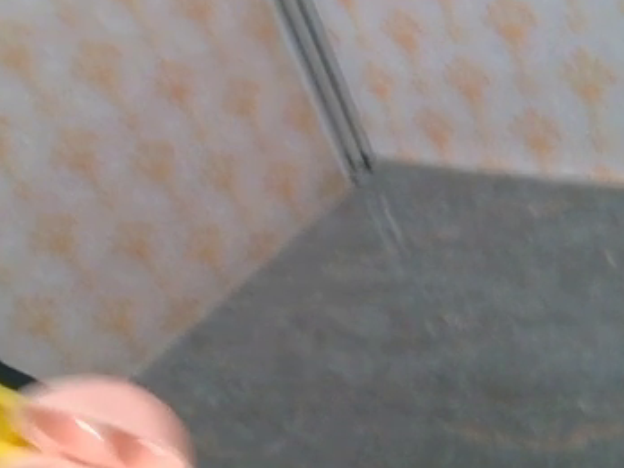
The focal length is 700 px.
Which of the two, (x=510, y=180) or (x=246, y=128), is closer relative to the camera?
(x=510, y=180)

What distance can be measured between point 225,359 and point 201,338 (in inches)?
2.44

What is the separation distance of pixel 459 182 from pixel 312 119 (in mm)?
244

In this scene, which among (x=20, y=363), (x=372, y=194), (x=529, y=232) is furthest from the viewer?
(x=372, y=194)

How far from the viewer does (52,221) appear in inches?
30.09

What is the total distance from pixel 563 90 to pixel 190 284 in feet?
1.579

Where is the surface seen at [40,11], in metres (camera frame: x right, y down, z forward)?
(-0.279, -0.227, 0.728)

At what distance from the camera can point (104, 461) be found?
0.162m

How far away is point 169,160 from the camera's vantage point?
2.763 feet

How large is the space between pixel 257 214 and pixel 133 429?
2.552 feet

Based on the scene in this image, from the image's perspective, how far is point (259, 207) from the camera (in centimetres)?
93.3

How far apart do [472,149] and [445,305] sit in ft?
0.890

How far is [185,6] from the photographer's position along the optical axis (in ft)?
2.716

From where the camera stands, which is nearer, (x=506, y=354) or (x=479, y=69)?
(x=506, y=354)

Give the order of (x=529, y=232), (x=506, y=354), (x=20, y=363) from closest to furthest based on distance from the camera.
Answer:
1. (x=506, y=354)
2. (x=529, y=232)
3. (x=20, y=363)

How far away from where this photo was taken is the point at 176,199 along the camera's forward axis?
33.73 inches

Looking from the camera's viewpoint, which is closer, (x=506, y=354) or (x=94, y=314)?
(x=506, y=354)

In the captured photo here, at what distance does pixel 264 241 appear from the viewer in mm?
947

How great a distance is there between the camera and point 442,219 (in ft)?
2.518

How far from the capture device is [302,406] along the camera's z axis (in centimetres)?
61.0

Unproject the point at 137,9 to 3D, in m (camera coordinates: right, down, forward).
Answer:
(-0.194, -0.247, 0.791)

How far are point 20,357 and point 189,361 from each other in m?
0.196

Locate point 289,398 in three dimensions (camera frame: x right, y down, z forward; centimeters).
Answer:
(-2.0, 14.9, 62.4)
